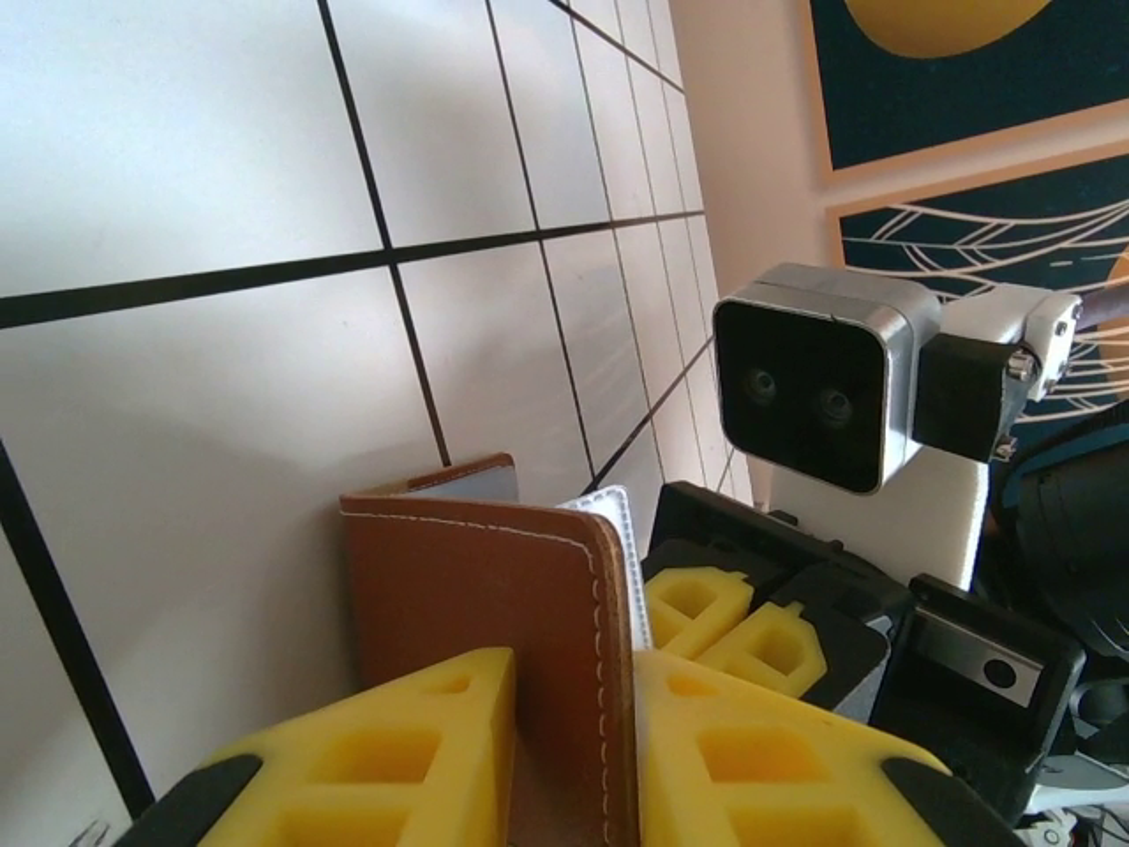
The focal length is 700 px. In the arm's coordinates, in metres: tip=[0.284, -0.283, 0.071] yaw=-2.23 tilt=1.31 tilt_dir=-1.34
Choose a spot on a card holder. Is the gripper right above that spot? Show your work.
Card holder: at (468, 602)
Where the gripper would land: (232, 684)
Gap right in the picture: about -0.006 m, after correcting for the viewing angle (in raw pixels, the point is right of the landing spot)
Gap up in the picture: about 0.011 m
Picture right, in the arm's axes = (cos(yaw), sin(yaw)) = (cos(-2.23), sin(-2.23)) = (-0.612, -0.790)
Picture up, in the arm's axes = (-sin(yaw), cos(yaw)) = (0.790, -0.612)
Move = gap right * picture right + gap up * picture up = -0.006 * (-0.612, -0.790) + 0.011 * (0.790, -0.612) = (0.012, -0.002) m
Goal = tip + move = (0.284, -0.283) + (0.012, -0.002) = (0.296, -0.285) m
Distance to move = sqrt(0.012^2 + (-0.002)^2) = 0.012 m
Lined up (within 0.02 m)? 0.012 < 0.02, so yes
